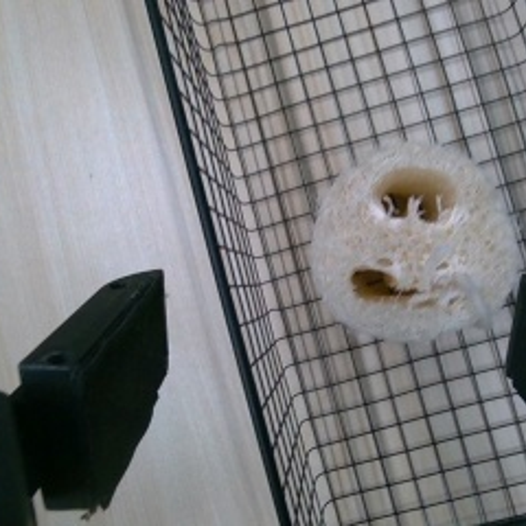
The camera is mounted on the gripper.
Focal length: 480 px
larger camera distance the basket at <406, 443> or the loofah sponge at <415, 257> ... the basket
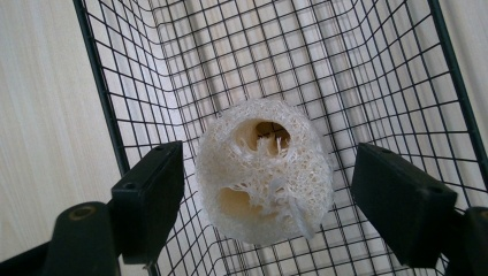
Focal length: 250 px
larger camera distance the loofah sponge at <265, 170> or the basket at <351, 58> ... the basket
